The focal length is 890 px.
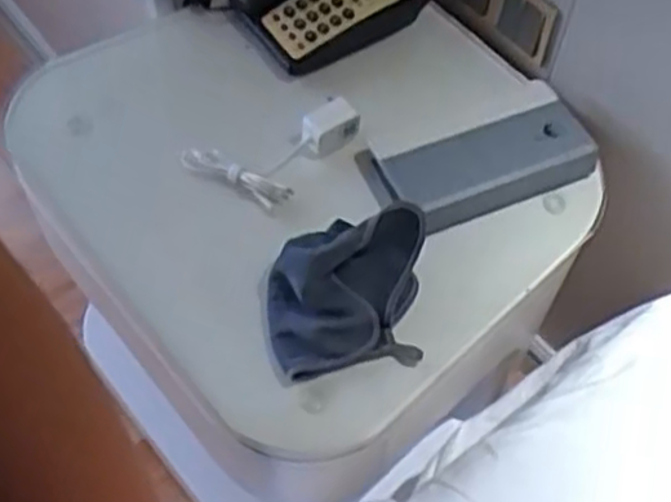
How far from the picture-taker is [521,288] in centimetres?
92.3

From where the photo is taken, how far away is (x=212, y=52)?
1116mm

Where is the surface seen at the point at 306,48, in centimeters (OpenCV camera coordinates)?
(-3.4, -24.3, 107.9)

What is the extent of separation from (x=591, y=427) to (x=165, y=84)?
2.088 feet

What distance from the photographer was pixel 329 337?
870 mm

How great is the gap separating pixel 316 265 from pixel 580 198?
12.88 inches

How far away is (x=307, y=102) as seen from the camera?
3.486ft

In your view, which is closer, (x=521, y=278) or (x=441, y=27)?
(x=521, y=278)

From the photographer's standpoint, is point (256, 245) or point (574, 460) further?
point (256, 245)

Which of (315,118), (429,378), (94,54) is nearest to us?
(429,378)

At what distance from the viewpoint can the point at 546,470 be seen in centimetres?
86.8

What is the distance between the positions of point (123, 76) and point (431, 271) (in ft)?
1.50

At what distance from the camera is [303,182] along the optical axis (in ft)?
3.31

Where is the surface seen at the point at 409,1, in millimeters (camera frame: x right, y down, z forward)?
(91, -304, 1090)

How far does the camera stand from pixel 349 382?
0.87 m

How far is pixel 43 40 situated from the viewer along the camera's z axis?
175.0cm

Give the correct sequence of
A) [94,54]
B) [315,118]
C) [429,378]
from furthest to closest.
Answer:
[94,54], [315,118], [429,378]

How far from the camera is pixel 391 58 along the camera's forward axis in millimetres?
1113

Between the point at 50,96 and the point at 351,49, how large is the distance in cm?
36.7

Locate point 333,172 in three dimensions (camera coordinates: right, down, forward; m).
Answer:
(-0.002, -0.088, 1.002)

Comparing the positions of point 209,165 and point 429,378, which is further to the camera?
point 209,165

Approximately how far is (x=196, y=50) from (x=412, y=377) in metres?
0.52

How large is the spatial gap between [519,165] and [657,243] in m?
0.31
